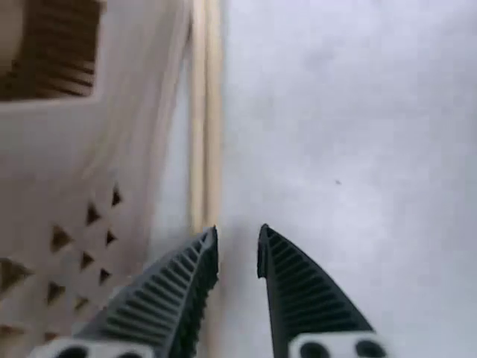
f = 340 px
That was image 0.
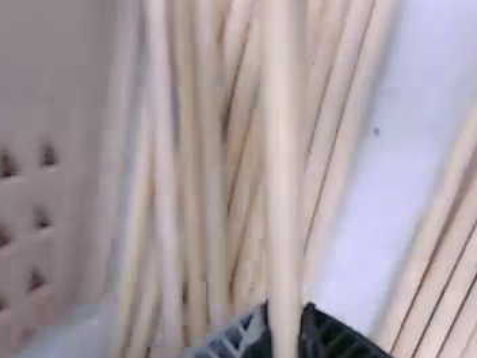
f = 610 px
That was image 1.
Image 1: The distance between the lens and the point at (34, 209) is 5.6 inches.
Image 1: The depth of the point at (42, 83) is 5.2 inches.
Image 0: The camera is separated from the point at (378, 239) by 5.6 inches.
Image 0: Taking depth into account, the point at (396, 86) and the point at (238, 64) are 2.3 inches apart.
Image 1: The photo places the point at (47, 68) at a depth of 5.3 inches.
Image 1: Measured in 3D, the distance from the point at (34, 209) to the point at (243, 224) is 1.9 inches.
